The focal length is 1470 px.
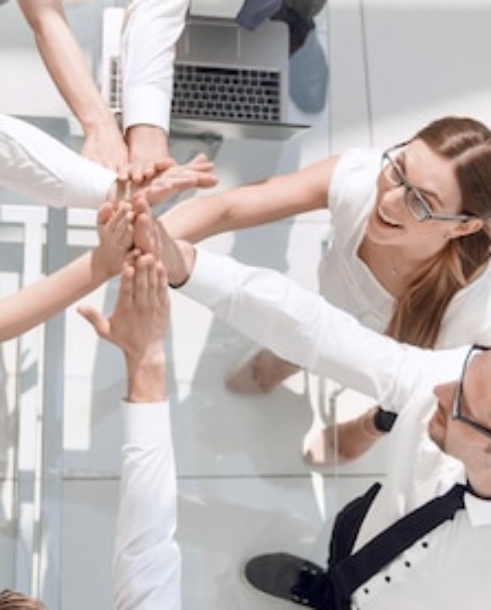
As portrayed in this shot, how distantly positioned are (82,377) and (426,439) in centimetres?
69

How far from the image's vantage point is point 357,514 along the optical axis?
3080 millimetres

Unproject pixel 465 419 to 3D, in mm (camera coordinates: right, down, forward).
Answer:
(384, 201, 2615)

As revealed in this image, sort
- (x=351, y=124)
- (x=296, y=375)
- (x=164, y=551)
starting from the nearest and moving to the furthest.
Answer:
(x=164, y=551) → (x=296, y=375) → (x=351, y=124)

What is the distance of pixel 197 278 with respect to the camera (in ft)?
9.42

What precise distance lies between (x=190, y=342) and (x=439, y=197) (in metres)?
0.58

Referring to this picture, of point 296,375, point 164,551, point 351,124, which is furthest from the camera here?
point 351,124

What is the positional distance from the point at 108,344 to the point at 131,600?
0.65 meters

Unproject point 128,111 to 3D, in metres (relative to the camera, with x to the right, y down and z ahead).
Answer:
(-0.24, -0.40, 3.05)

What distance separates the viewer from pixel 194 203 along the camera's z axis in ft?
9.84

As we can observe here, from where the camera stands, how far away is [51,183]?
282 cm

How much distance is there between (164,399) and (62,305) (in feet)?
0.88

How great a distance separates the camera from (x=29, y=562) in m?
2.86

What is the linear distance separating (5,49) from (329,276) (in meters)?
0.84

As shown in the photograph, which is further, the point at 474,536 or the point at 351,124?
the point at 351,124

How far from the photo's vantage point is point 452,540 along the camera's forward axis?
2777 millimetres

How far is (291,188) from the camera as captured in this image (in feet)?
10.2

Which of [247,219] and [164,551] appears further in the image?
[247,219]

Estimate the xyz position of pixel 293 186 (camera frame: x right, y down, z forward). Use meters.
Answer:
(0.10, -0.25, 3.10)

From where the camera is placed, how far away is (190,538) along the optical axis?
2.89m

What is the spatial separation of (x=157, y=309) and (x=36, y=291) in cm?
23

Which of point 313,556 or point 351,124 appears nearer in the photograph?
point 313,556

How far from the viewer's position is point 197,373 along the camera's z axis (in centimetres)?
301
